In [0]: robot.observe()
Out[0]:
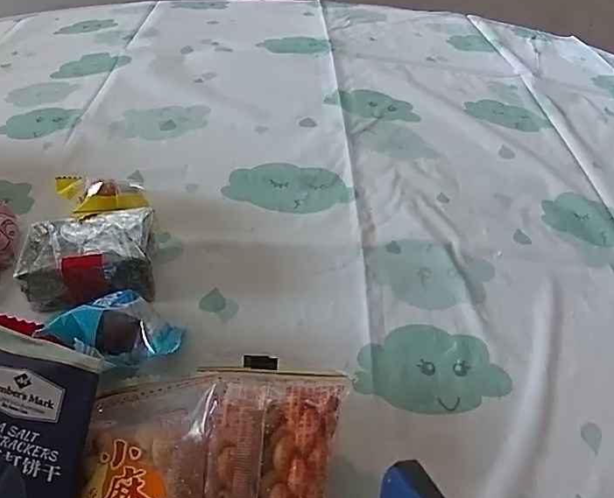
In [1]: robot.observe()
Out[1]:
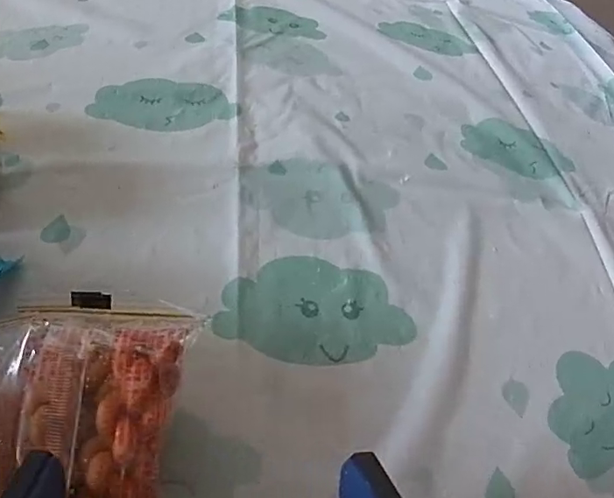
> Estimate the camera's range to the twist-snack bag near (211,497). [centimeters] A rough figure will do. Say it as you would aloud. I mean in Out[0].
fifteen centimetres
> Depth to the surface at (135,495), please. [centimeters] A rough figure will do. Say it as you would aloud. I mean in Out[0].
fourteen centimetres
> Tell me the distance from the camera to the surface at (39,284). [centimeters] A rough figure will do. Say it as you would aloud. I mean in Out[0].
twenty-one centimetres
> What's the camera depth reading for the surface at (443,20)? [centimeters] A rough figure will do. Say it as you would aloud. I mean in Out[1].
thirty-eight centimetres
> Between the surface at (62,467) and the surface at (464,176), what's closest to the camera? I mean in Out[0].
the surface at (62,467)
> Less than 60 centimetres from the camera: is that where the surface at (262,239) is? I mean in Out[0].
yes
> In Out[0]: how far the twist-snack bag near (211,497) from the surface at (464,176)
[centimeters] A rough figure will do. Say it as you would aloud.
twenty-four centimetres
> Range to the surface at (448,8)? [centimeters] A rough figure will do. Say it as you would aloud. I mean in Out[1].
forty centimetres
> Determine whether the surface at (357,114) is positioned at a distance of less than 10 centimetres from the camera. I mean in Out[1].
no
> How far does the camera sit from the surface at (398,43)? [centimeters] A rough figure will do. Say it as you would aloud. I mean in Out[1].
thirty-three centimetres
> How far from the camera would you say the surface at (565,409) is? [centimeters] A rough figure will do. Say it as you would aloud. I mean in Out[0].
twenty-one centimetres
